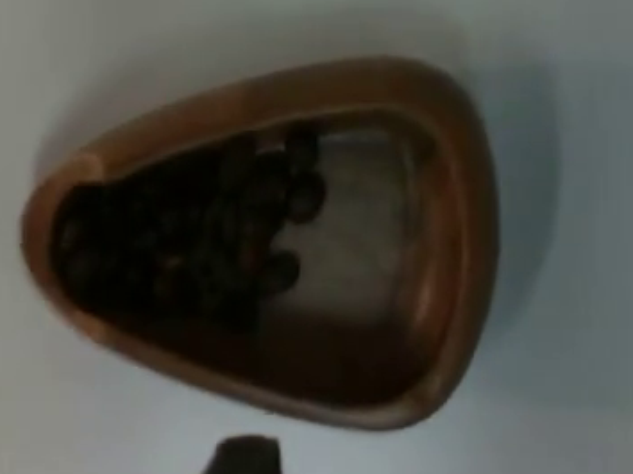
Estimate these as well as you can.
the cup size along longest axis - 96 mm.
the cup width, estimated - 68 mm.
